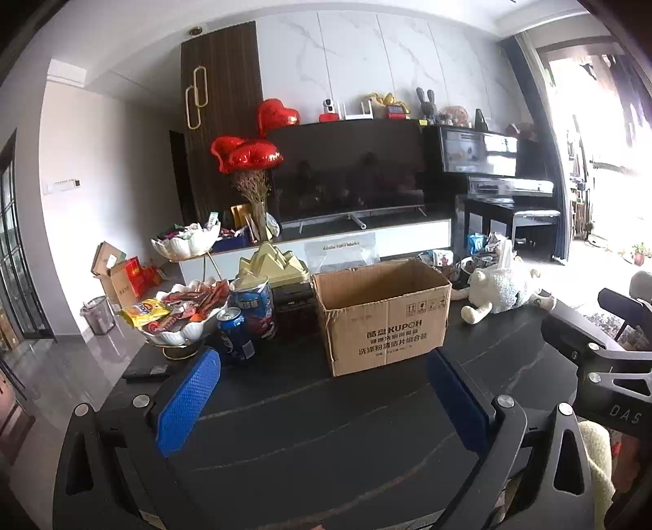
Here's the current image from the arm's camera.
Between point (244, 230) and the blue drink can @ (236, 334), what's the distance?

126.2 cm.

Give the depth of point (406, 436) relative to the camera.

30.0 cm.

Which is at less depth: the yellow mountain-shaped ornament @ (273, 265) or the blue drink can @ (236, 334)?

The blue drink can.

How far does the camera sit from the taller blue snack tub @ (253, 304)?

53.4 cm.

